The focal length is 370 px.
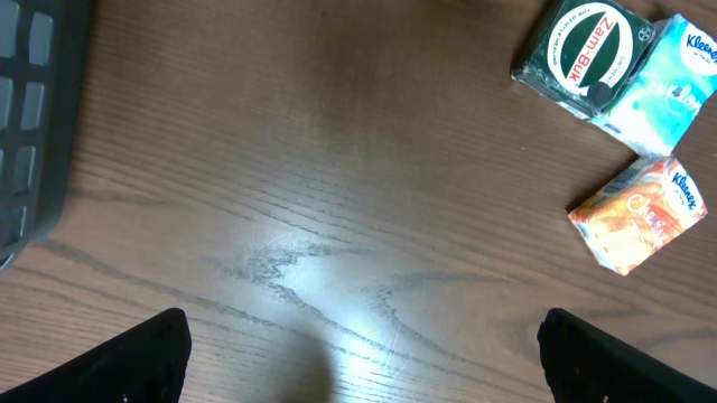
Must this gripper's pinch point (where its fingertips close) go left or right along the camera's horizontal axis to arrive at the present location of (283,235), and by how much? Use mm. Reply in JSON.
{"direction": "left", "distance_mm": 54}

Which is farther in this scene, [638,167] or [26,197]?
[638,167]

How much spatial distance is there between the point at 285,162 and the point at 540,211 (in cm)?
19.1

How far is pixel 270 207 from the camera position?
260 mm

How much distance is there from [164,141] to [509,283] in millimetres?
272

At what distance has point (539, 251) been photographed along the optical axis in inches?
10.88

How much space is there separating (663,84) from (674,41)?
0.026m

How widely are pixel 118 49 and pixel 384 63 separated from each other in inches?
6.93

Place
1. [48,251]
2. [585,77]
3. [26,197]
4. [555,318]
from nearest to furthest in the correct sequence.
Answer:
[555,318] → [26,197] → [585,77] → [48,251]

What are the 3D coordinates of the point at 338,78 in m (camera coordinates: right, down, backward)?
(-0.015, -0.084, -0.247)

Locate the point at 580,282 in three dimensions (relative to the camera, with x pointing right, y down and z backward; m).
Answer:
(0.173, 0.063, -0.283)

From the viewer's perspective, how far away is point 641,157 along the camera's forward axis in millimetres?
254

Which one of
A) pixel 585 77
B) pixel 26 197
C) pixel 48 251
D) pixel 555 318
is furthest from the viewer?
pixel 48 251

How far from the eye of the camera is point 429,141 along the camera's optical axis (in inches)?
10.15

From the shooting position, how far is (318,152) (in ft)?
0.836

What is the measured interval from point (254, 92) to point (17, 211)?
0.495 feet

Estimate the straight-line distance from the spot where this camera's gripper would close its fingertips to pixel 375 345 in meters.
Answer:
0.203

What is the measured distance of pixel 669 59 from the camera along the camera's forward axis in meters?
0.225

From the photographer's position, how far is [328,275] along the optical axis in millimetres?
270

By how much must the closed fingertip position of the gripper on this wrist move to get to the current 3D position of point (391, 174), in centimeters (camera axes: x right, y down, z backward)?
(2.3, -5.4, -16.5)

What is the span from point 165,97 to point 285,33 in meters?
0.092

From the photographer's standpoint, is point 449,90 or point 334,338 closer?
point 449,90

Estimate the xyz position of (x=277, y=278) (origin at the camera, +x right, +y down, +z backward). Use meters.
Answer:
(-0.061, 0.056, -0.269)

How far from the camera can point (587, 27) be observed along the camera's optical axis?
22.5 cm

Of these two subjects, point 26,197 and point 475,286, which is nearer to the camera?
point 26,197

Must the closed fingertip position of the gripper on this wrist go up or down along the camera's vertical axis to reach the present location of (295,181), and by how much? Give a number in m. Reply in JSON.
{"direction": "up", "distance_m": 0.048}

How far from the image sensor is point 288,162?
25.5 cm
